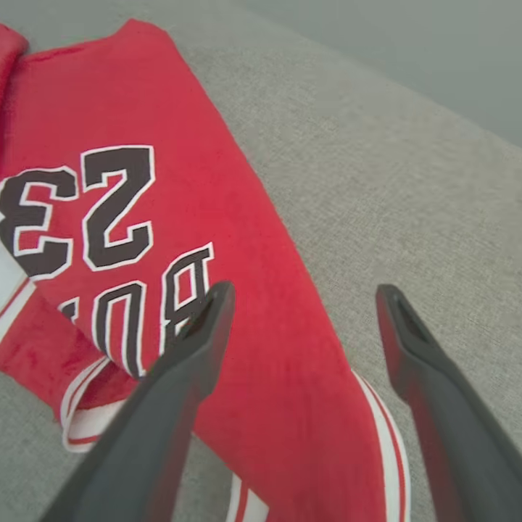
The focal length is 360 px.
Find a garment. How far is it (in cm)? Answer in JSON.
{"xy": [119, 95], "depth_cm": 24.6}
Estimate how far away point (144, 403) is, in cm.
6.6
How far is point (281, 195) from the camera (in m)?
0.24
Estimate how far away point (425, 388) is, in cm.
7.3
